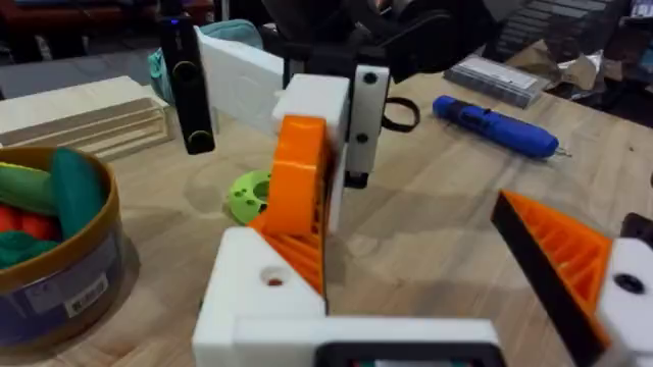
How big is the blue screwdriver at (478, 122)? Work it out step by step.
Actual size ≈ 20.3 cm
Opposite edges: (433, 106), (557, 150)
Apparent size = √((557 - 433)² + (150 - 106)²) = 132 px
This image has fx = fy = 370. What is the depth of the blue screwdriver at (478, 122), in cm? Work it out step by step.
Depth = focal length · actual size / apparent size = 370 · 20.3 / 132 = 56.9 cm
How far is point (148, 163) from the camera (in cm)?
45.8
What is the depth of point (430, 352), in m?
0.082
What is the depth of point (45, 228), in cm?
29.0
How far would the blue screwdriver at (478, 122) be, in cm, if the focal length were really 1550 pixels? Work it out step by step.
Depth = focal length · actual size / apparent size = 1550 · 20.3 / 132 = 238.4 cm
